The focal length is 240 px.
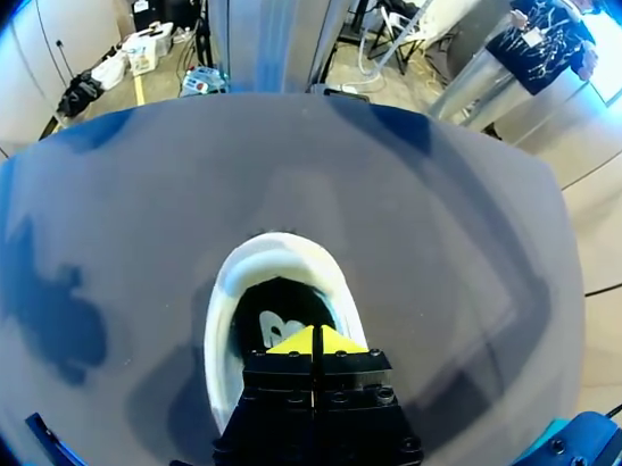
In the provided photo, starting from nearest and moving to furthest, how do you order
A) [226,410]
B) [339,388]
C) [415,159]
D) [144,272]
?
[339,388]
[226,410]
[144,272]
[415,159]

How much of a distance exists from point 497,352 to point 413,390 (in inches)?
5.58

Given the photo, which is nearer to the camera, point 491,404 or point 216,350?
point 216,350

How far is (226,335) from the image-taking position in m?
0.108

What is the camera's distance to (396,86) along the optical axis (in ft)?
5.144

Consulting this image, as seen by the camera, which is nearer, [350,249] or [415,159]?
[350,249]

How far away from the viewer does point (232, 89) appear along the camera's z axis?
1.959ft

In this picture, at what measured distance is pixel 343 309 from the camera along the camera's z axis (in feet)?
0.373

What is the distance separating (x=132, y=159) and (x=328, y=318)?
26.8cm

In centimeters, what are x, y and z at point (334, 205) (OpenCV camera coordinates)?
(2.3, -2.7, 23.4)

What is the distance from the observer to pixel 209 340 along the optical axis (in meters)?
0.102

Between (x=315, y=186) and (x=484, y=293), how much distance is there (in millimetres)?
243

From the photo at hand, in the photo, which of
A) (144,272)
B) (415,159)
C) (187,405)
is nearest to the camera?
(187,405)

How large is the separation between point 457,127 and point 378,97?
1.396 meters

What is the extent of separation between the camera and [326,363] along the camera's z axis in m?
0.080

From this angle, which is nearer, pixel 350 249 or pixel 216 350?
pixel 216 350

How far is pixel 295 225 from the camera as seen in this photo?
0.221m

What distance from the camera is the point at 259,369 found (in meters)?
0.075

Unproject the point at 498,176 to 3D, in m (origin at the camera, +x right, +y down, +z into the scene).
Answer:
(0.322, -0.099, 0.314)

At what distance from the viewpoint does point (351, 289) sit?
0.690 ft

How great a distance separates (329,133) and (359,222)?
0.373 feet

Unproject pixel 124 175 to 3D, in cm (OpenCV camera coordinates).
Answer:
(-21.0, -6.5, 20.5)

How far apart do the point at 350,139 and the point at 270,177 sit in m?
0.110
